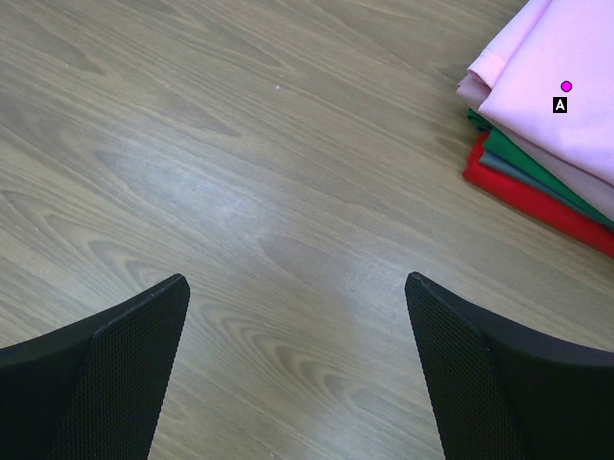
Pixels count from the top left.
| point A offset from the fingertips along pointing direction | 12.7 centimeters |
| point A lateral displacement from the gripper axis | right: 16.0 centimeters |
